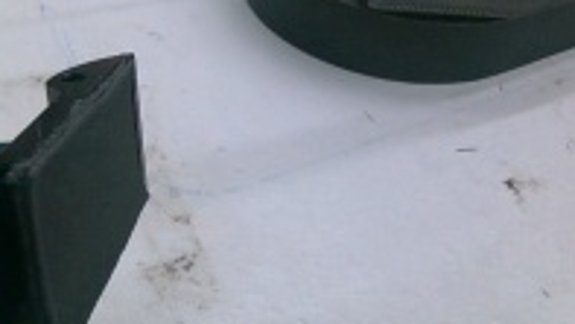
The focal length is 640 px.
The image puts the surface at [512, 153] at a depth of 0.239 metres.
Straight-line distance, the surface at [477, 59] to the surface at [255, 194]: 0.114 metres.
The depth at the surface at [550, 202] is 0.223 metres.
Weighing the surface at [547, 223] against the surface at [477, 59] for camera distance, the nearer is the surface at [547, 223].
